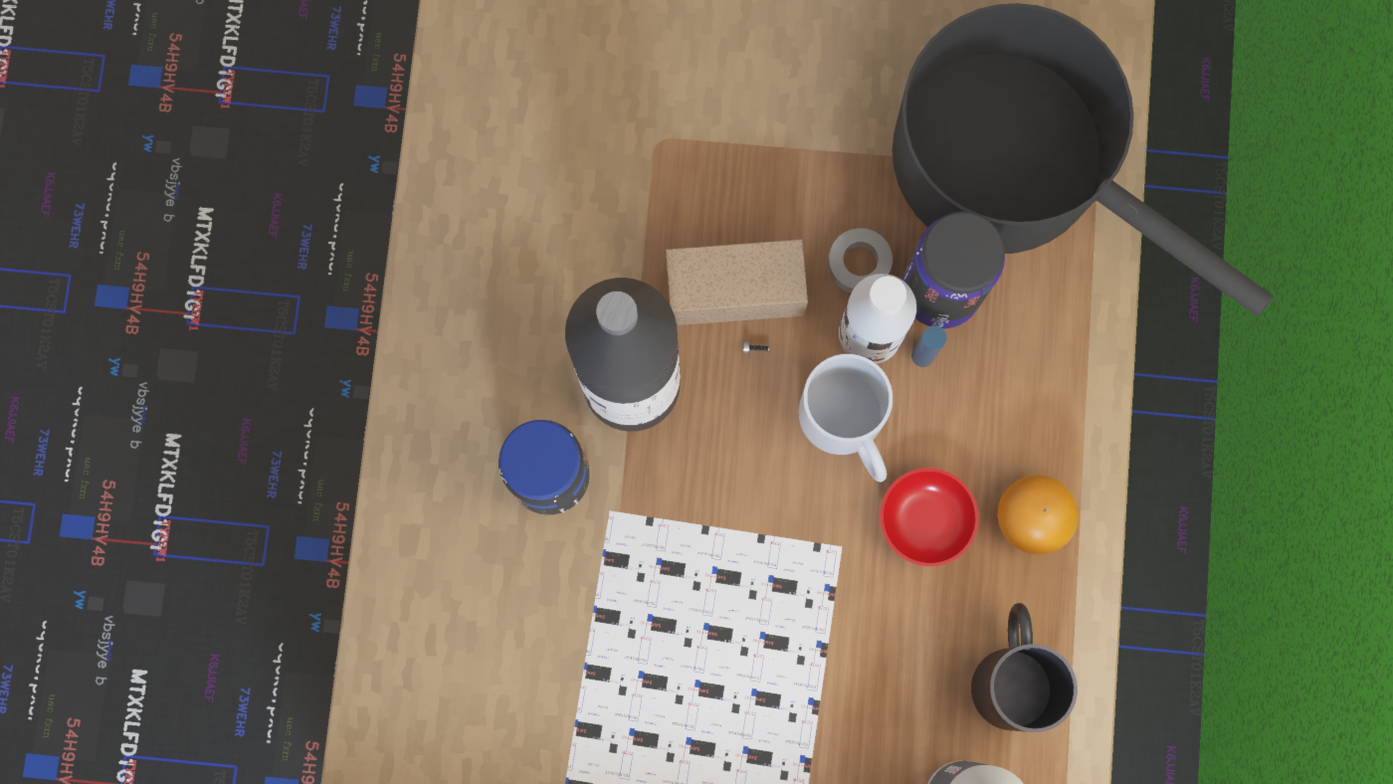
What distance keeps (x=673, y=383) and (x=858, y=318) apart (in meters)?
0.165

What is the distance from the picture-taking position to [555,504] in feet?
5.195

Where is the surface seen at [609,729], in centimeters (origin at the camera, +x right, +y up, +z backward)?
(-7.6, -29.6, -162.3)

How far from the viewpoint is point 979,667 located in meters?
1.615

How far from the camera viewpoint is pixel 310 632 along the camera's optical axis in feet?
8.205

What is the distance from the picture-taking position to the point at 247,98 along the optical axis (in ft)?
8.619

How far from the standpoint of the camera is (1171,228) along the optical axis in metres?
1.569

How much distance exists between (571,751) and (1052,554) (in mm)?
460

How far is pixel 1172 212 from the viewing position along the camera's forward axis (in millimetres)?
2597

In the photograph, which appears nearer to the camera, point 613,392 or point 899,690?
point 613,392

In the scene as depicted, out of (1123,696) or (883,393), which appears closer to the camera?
(883,393)

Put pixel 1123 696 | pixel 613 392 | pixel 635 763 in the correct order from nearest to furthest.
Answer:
pixel 613 392 < pixel 635 763 < pixel 1123 696

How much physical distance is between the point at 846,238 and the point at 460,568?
1.500 ft

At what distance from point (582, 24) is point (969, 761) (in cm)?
75.8

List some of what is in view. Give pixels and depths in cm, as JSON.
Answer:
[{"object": "jar", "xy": [544, 467], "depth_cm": 154.8}]

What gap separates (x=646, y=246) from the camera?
1696mm

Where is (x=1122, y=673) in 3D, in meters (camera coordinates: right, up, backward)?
(0.574, -0.379, -2.490)

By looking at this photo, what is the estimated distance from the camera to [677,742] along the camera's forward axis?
1621 mm
